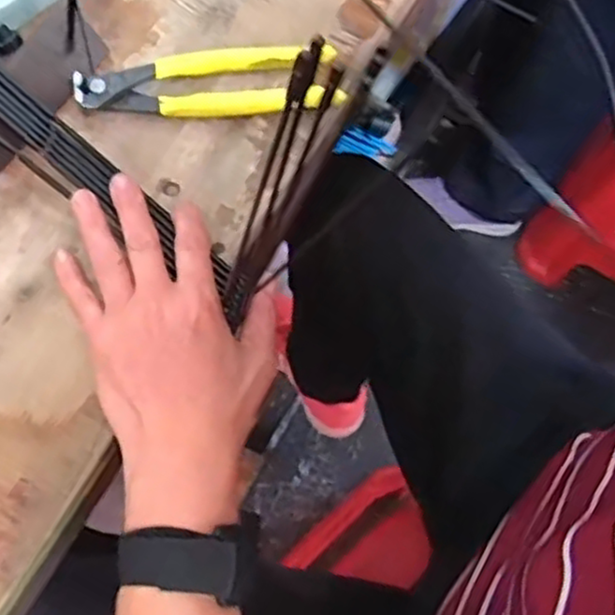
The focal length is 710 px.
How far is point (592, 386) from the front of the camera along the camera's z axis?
0.50 metres

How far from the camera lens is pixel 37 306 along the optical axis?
0.40 metres

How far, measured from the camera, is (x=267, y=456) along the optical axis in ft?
3.74

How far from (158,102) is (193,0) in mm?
101

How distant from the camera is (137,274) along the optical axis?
38.0cm

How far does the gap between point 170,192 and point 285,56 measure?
0.12 meters

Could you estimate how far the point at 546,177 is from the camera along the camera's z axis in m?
1.16

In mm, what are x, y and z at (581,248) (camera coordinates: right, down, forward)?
(452, -97, 1204)

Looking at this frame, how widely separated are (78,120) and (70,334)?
14.3cm

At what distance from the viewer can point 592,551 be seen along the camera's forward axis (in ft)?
0.89

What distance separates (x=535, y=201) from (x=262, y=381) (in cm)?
93.7

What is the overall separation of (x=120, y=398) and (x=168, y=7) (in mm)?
292

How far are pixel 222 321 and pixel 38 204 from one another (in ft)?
0.47

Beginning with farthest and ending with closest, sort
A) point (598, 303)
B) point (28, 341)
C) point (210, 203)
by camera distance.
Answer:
1. point (598, 303)
2. point (210, 203)
3. point (28, 341)

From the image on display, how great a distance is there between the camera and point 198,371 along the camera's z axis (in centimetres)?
35.7

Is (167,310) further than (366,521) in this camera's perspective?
No

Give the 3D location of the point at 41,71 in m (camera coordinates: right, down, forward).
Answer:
(-0.164, -0.145, 0.438)

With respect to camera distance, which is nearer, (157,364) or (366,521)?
(157,364)

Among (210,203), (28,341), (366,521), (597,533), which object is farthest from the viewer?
(366,521)

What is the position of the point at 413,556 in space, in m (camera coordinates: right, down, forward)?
(0.088, 0.208, 0.594)

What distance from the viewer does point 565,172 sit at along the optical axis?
1.14 metres

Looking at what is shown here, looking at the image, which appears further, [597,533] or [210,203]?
[210,203]

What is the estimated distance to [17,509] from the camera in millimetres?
350
